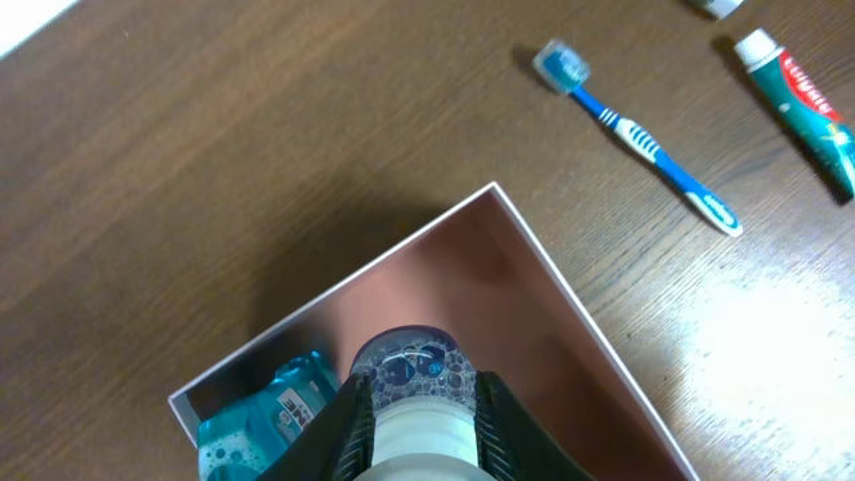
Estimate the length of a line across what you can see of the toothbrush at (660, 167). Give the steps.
True size ≈ 18.5 cm
Edge pixels: (543, 50), (726, 233)
Apparent size = √((726 - 543)² + (233 - 50)²) = 259 px
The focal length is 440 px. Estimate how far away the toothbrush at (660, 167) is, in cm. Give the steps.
Distance from the camera = focal length · true size / apparent size = 440 · 18.5 / 259 = 31.4 cm
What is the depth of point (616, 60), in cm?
32.1
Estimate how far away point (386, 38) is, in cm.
32.0
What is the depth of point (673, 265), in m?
0.31
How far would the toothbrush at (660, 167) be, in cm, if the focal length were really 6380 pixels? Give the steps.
Distance from the camera = focal length · true size / apparent size = 6380 · 18.5 / 259 = 455.7 cm
